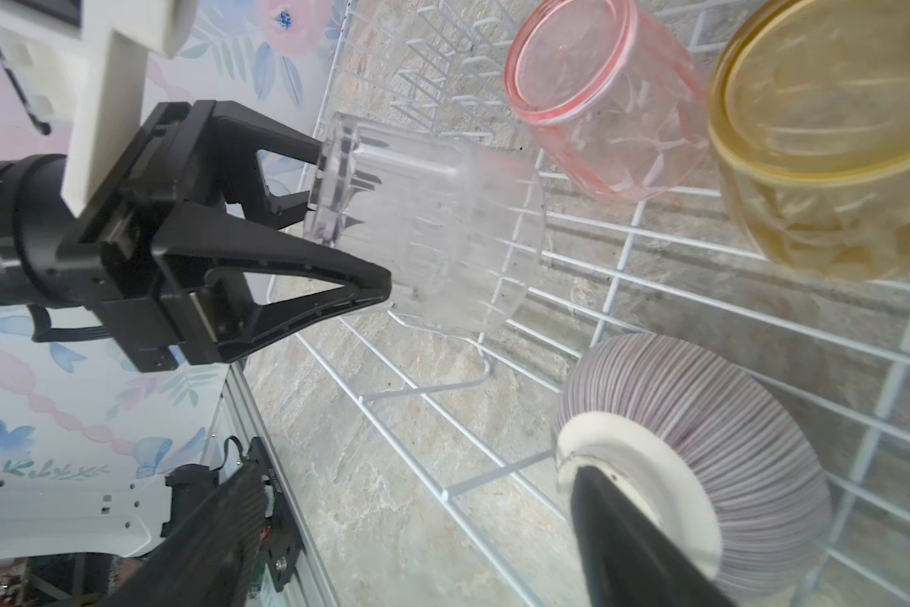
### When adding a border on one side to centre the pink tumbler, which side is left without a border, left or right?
left

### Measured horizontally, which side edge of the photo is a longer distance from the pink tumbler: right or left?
left

